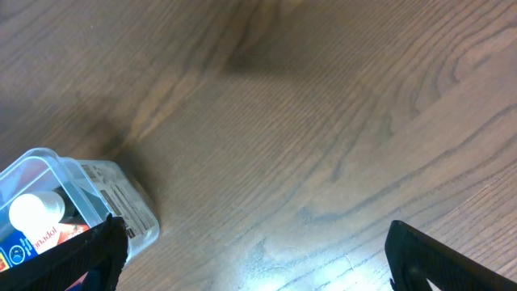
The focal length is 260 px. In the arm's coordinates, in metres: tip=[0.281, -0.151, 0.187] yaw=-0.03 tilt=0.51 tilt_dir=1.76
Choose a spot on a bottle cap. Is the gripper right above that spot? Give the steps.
Bottle cap: pixel (36, 209)
Going straight down, the gripper lands at: (278, 189)
Gap right in the image ≈ -0.179 m
Gap up in the image ≈ -0.008 m
Image right, in the arm's axes = (cos(yaw), sin(yaw)) = (cos(-0.03), sin(-0.03)) = (1.000, -0.030)
Image up, in the arm's axes = (-sin(yaw), cos(yaw)) = (0.030, 1.000)
Move = gap right · image right + gap up · image up = -0.179 · (1.000, -0.030) + (-0.008) · (0.030, 1.000) = (-0.179, -0.003) m
Target = tip + move = (0.281, -0.151) + (-0.179, -0.003) = (0.102, -0.154) m
Distance to move = √((-0.179)² + (-0.003)²) = 0.179 m
Lined up (within 0.02 m)? 0.179 ≥ 0.02, so no
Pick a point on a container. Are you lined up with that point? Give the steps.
Container: pixel (98, 187)
Going straight down, the gripper lands at: (278, 189)
Gap right in the image ≈ -0.164 m
Gap up in the image ≈ 0.005 m
Image right, in the arm's axes = (cos(yaw), sin(yaw)) = (cos(-0.03), sin(-0.03)) = (1.000, -0.030)
Image up, in the arm's axes = (-sin(yaw), cos(yaw)) = (0.030, 1.000)
Move = gap right · image right + gap up · image up = -0.164 · (1.000, -0.030) + 0.005 · (0.030, 1.000) = (-0.164, 0.010) m
Target = tip + move = (0.281, -0.151) + (-0.164, 0.010) = (0.117, -0.141) m
Distance to move = √((-0.164)² + 0.010²) = 0.164 m
Lined up (within 0.02 m)? 0.164 ≥ 0.02, so no
